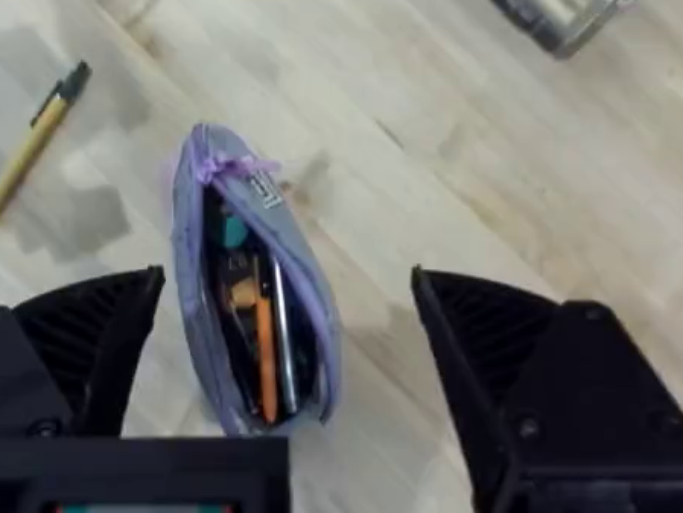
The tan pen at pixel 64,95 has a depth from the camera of 44.0 cm.
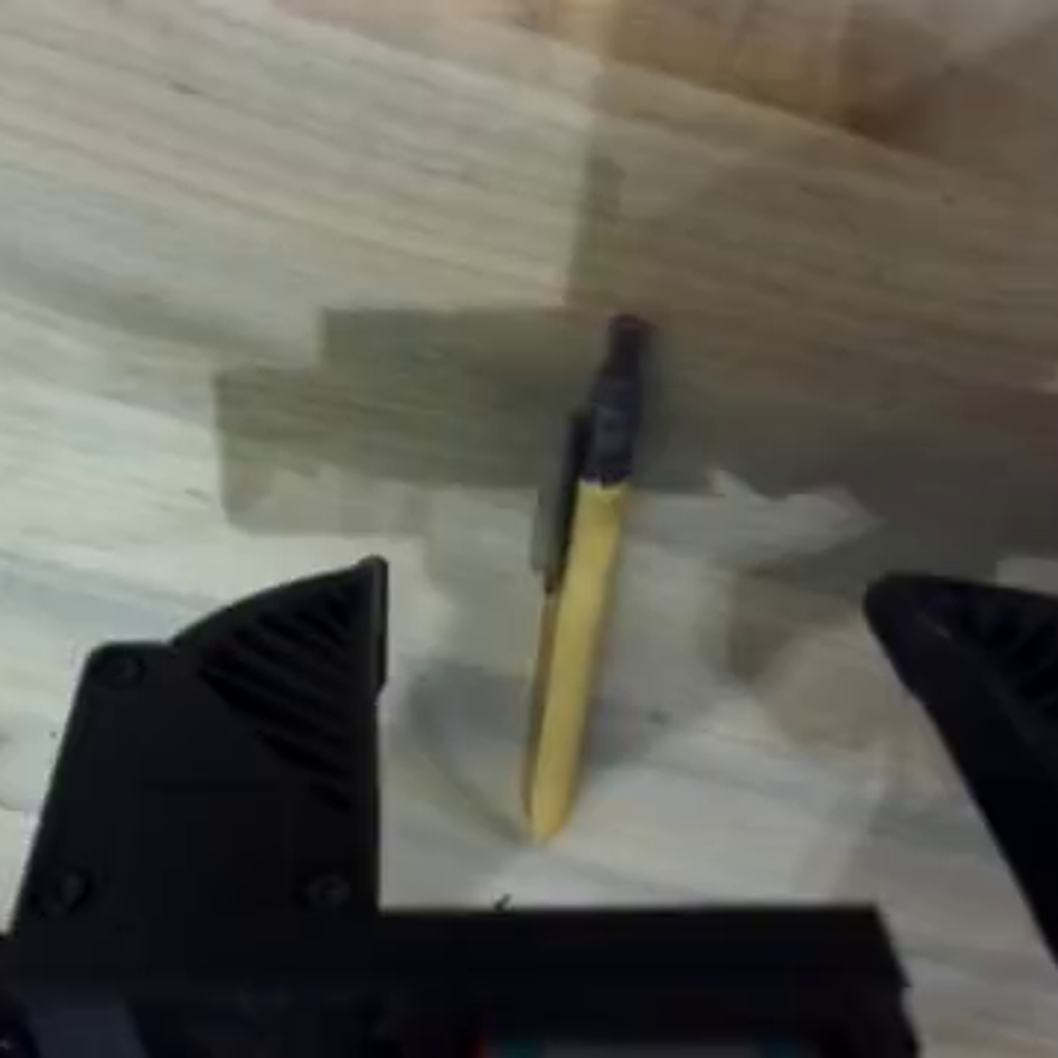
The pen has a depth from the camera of 23.1 cm.
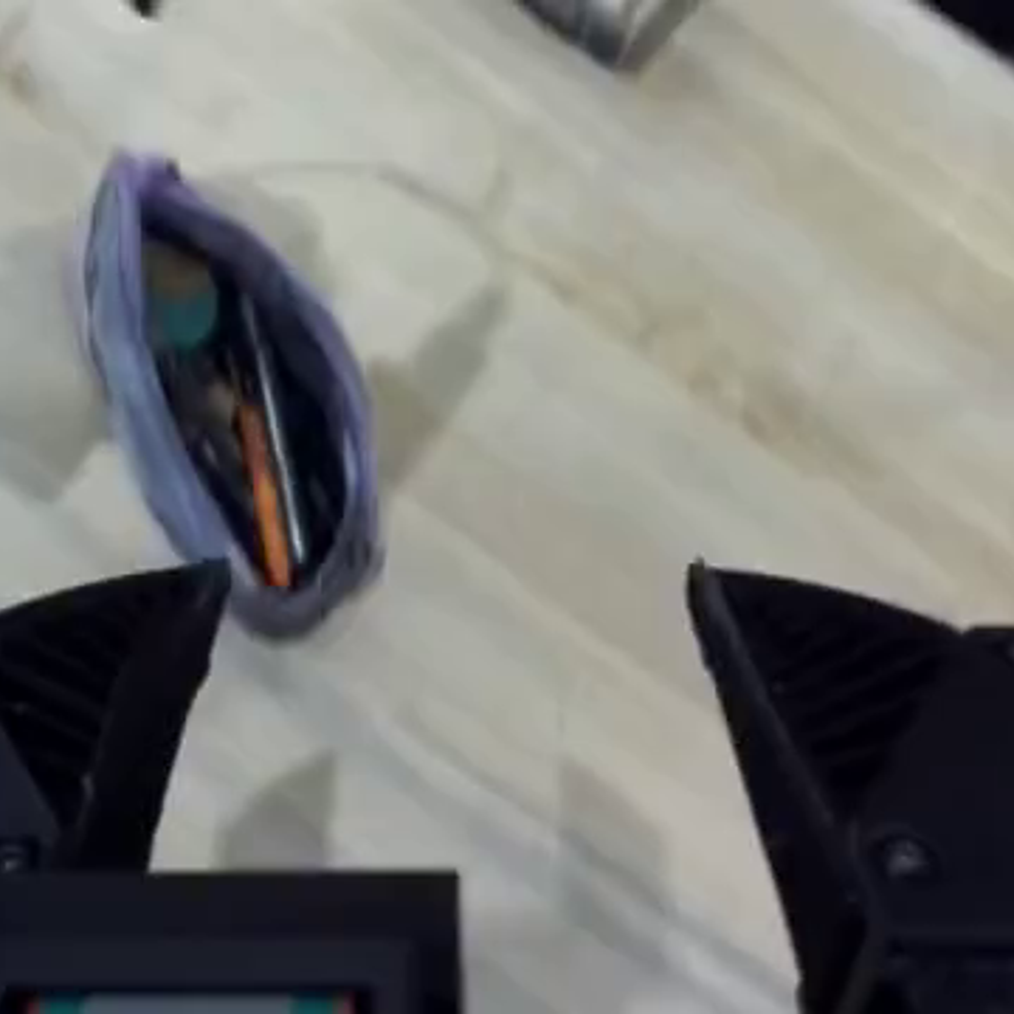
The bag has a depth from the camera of 44.3 cm.
